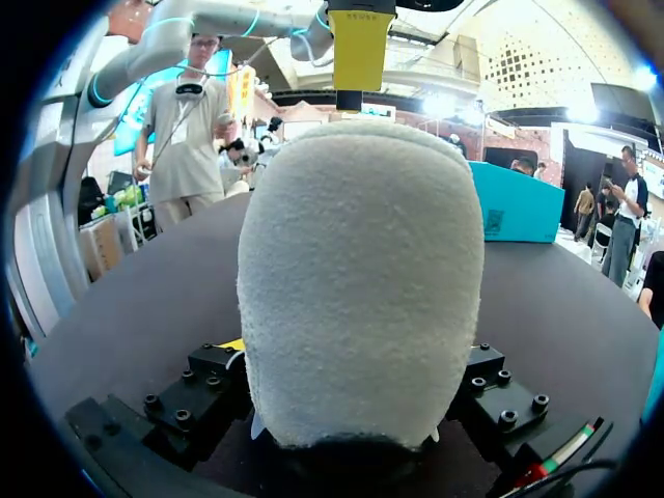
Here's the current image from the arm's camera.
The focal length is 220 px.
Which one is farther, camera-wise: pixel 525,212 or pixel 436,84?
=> pixel 436,84
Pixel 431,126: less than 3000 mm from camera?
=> nope
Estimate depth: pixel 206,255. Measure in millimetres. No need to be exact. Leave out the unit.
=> 264
